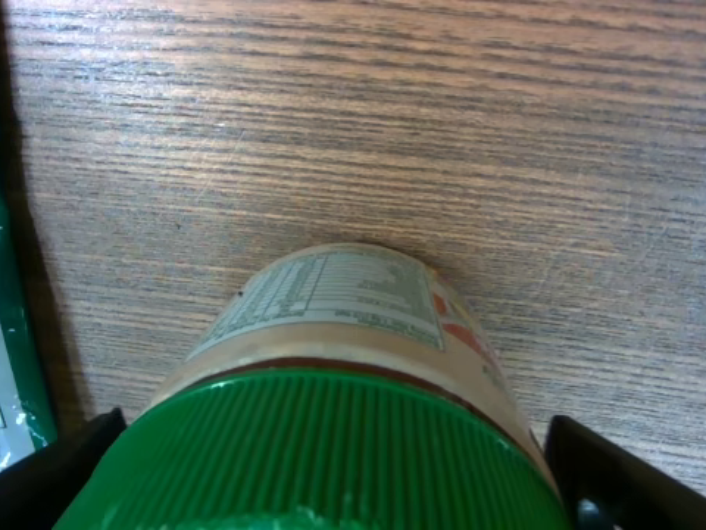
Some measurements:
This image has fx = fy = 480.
- the spot at (642,451) vs the spot at (617,474) closest: the spot at (617,474)
- the spot at (359,364) camera depth: 6 cm
- the spot at (571,165) distance to camera: 11 cm
